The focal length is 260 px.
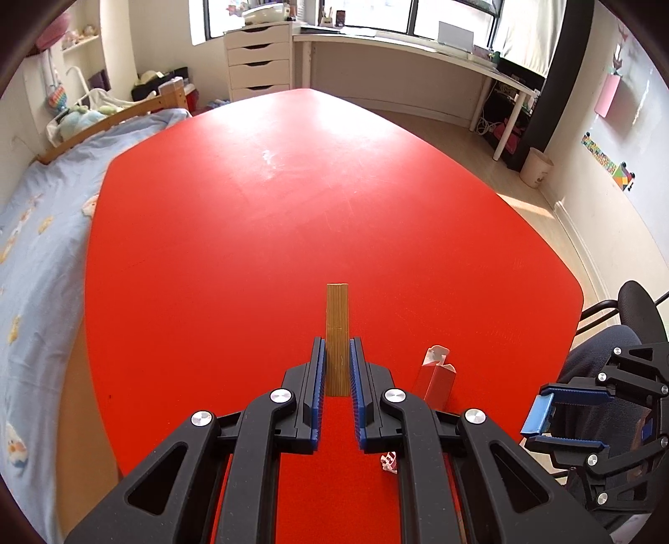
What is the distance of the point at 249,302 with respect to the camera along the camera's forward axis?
196 millimetres

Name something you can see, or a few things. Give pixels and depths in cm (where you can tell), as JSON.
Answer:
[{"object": "small crumpled red-and-white wrapper", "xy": [389, 463], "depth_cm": 13.1}, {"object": "bed", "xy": [38, 234]}, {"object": "flat tan bamboo strip", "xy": [338, 327], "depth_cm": 12.8}, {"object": "office chair", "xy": [640, 310]}, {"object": "red carton", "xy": [435, 383], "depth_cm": 15.4}, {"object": "red table", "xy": [259, 218], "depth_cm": 24.7}]

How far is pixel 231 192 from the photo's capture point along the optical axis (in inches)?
10.60

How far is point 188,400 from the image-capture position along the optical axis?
15.0 centimetres

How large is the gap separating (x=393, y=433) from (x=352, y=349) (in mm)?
47

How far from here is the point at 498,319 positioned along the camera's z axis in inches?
7.85

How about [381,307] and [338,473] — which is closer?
[338,473]

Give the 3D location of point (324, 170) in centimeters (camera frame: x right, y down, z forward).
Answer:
(-1.6, -13.9, 29.7)

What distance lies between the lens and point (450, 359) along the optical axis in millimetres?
179

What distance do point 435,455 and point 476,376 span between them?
0.486 feet

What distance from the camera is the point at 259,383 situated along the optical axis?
163 mm

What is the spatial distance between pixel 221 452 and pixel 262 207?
9.43 inches

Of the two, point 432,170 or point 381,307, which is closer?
point 381,307

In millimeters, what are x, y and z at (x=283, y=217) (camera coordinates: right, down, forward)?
(-54, -66, 249)

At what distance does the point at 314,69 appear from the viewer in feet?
4.35

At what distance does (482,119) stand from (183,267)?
2.20 m

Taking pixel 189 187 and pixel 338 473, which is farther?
pixel 189 187

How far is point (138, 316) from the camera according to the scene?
180 mm
